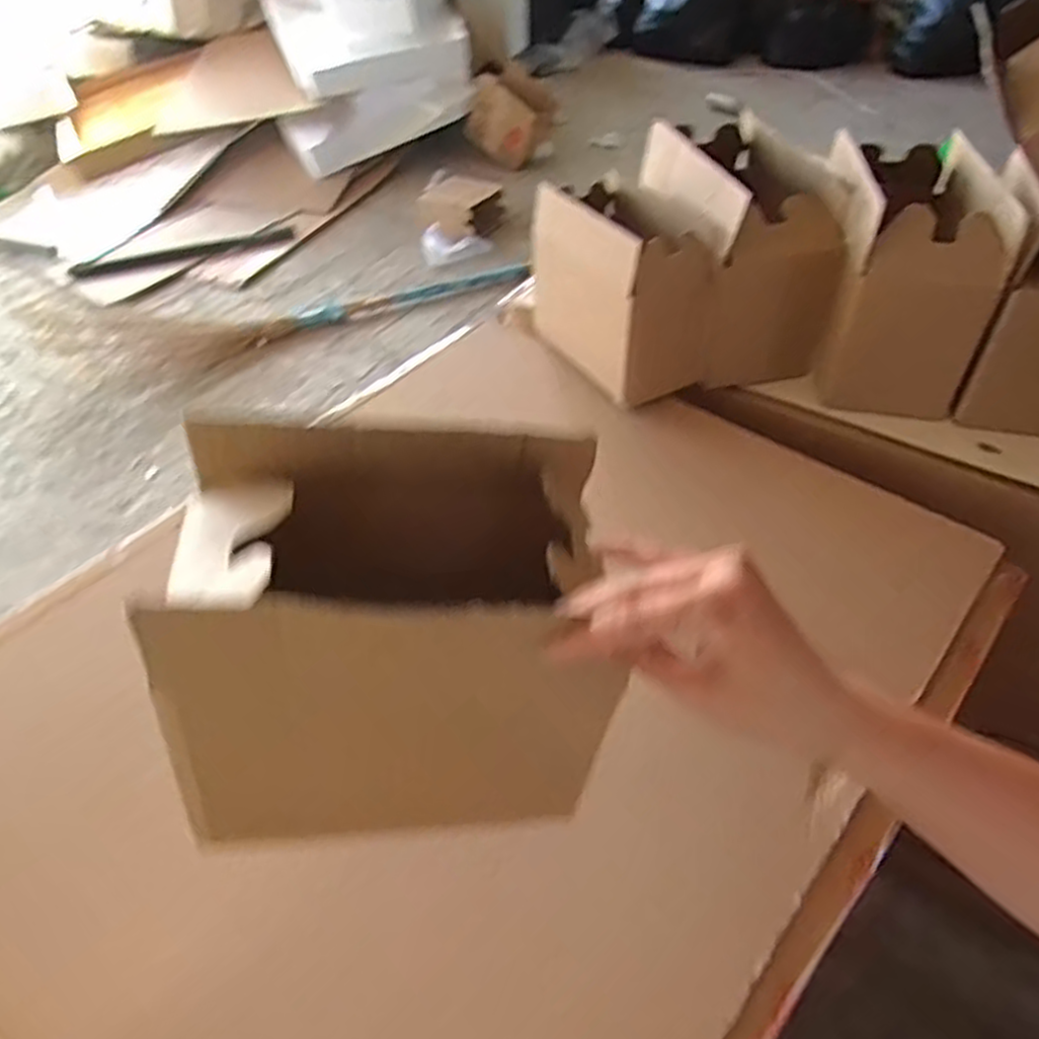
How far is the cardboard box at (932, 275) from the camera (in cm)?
82.5
